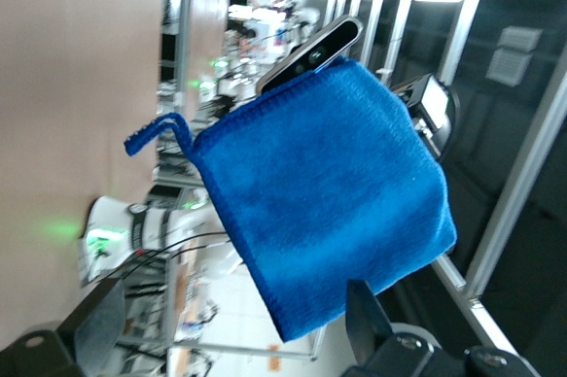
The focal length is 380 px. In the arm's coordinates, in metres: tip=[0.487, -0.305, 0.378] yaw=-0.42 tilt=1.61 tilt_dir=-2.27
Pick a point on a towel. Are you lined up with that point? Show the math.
Towel: at (334, 204)
Where the gripper would land if it went straight down: left of the picture
Offset right in the picture ≈ 0.037 m
Offset up in the picture ≈ -0.033 m
Picture right, in the arm's axes = (cos(yaw), sin(yaw)) = (cos(-0.42), sin(-0.42)) = (0.913, -0.408)
Picture up, in the arm's axes = (-sin(yaw), cos(yaw)) = (0.408, 0.913)
Move = offset right × picture right + offset up × picture up = 0.037 × (0.913, -0.408) + (-0.033) × (0.408, 0.913) = (0.020, -0.045) m
Target = tip + move = (0.487, -0.305) + (0.020, -0.045) = (0.507, -0.350) m
Distance to move = √(0.020² + (-0.045)²) = 0.049 m
Lined up (within 0.02 m)? 0.049 ≥ 0.02, so no
